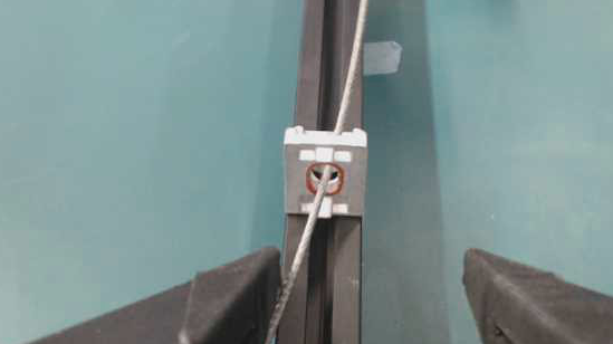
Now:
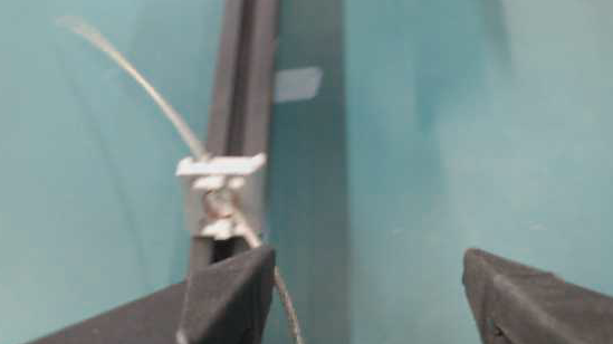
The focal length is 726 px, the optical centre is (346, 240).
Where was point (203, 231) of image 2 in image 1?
[303, 209]
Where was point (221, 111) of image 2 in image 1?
[312, 81]
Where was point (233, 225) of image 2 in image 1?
[336, 202]
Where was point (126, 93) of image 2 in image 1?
[198, 65]
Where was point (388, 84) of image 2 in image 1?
[475, 60]
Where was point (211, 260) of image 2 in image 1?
[310, 242]
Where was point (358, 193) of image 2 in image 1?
[449, 175]
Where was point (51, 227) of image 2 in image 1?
[123, 204]
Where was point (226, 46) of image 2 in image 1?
[313, 12]
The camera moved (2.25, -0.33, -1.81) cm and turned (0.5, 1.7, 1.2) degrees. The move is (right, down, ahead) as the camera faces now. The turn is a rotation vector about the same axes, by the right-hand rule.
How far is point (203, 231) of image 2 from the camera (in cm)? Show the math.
Same point in image 1: (303, 209)
Lens distortion: small
Without the rotation = (303, 209) rotated by (-0.5, -1.7, -1.2) degrees = (281, 216)
Parallax in x = 281 - 203 = 78 px
Pixels from centre = 281 - 346 = -65 px
Depth = (focal length * move right - pixels from centre * move ahead) / parallax = (726 * 2.25 - (-65) * (-1.81)) / 78 = (1633.5 - 117.65) / 78 = 1515.85 / 78 = 19.4 cm
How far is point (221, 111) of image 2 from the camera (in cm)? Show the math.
Same point in image 1: (312, 81)
Lens distortion: small
Without the rotation = (312, 81) rotated by (-0.5, -1.7, -1.2) degrees = (287, 88)
Parallax in x = 287 - 221 = 66 px
Pixels from centre = 287 - 346 = -59 px
Depth = (focal length * move right - pixels from centre * move ahead) / parallax = (726 * 2.25 - (-59) * (-1.81)) / 66 = (1633.5 - 106.79) / 66 = 1526.71 / 66 = 23.1 cm
